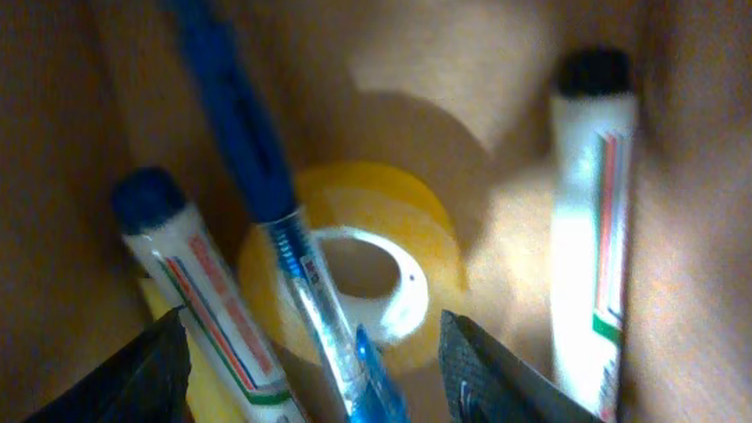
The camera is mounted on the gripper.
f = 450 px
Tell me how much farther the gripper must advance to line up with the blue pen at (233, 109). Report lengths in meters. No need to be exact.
0.02 m.
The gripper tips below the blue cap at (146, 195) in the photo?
Yes.
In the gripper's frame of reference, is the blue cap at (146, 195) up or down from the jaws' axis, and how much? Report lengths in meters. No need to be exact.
Go 0.03 m up.
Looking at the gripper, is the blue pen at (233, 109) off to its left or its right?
The answer is left.
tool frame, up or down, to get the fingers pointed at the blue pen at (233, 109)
Move up.
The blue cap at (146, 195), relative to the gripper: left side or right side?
That's left.
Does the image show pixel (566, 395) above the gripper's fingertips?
No.
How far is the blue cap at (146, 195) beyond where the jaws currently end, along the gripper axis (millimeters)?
Looks like 9 mm.
